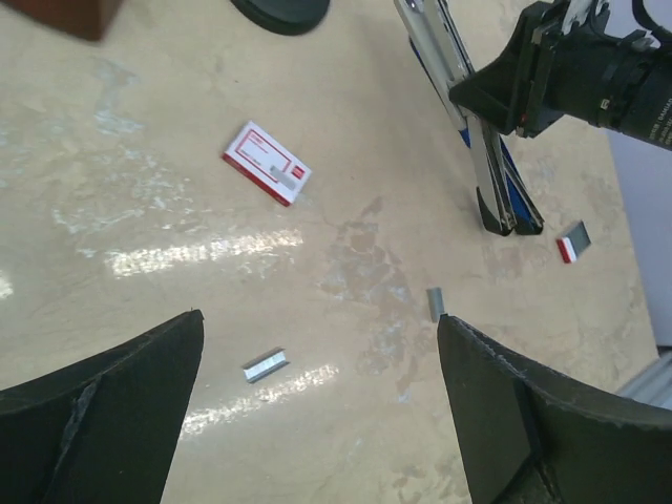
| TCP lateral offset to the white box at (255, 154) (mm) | left: 62 |
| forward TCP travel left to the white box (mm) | 206 |
